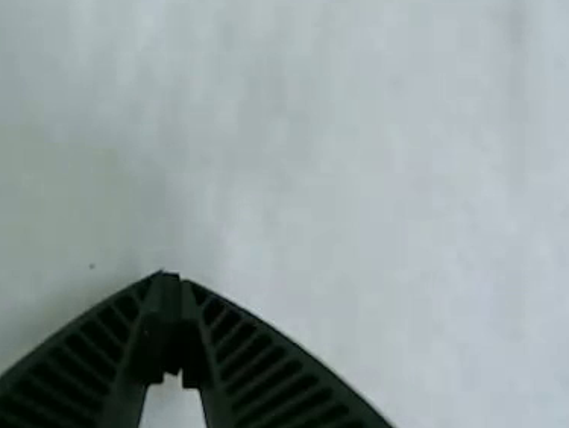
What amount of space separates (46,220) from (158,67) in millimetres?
37

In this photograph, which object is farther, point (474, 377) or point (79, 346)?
point (474, 377)

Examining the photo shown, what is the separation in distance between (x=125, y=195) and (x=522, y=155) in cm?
7.4

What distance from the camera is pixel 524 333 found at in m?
0.13

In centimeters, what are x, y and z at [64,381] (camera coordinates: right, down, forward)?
(-3.2, 2.4, 9.7)

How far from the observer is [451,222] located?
13.0 cm

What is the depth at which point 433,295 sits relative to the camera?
0.429 ft

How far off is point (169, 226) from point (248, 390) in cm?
4.4

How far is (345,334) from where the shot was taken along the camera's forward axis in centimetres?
13.1

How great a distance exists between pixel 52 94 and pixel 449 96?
75mm

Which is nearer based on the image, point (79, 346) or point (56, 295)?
point (79, 346)

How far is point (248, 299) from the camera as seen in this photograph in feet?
0.43

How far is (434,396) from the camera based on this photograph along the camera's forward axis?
13.2cm

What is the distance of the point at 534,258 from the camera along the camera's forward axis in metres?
0.13

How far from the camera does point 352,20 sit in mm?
127

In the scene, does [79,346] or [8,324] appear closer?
[79,346]

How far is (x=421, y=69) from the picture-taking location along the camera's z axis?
12.8cm

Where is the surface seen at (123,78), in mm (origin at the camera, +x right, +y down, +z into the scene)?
(-31, -26, 128)

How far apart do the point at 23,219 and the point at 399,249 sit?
72 millimetres

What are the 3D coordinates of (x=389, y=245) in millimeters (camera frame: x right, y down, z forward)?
(19, 6, 130)

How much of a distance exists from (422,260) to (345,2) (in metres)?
0.05
